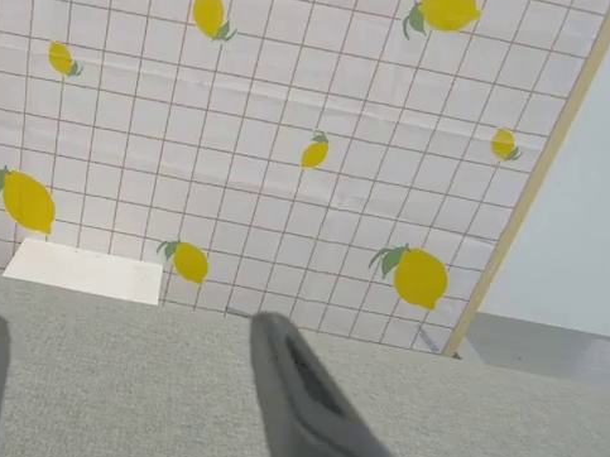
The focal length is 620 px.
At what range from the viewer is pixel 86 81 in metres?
0.804

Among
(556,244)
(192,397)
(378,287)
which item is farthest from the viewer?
(556,244)

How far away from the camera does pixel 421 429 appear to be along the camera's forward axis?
37.2cm

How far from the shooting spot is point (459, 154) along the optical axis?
93.5 centimetres

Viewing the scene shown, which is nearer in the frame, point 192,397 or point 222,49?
point 192,397

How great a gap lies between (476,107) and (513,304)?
0.497 metres

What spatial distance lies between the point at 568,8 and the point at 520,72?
0.276 ft

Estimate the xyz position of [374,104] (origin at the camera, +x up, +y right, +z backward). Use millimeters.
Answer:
(162, 82, -888)

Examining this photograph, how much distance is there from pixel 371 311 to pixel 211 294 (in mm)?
247

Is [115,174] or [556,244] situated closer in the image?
[115,174]

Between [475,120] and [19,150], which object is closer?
[19,150]

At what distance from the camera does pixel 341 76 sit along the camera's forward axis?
86.5 cm

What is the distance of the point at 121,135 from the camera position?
2.760ft

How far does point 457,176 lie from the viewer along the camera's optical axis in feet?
3.112

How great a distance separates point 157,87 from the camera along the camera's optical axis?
82.5 cm

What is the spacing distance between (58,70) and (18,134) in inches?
4.32

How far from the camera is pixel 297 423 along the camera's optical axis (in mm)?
87

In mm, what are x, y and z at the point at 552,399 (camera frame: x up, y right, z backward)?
(-115, 158, -463)

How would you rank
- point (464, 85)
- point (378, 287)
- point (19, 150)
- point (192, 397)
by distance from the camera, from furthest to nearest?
point (378, 287)
point (464, 85)
point (19, 150)
point (192, 397)

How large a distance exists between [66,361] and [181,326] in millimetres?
100

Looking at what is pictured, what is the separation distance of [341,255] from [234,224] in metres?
0.166

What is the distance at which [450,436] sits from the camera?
0.374 meters

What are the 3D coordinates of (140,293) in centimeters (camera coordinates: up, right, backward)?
(-8.7, -22.2, -83.3)
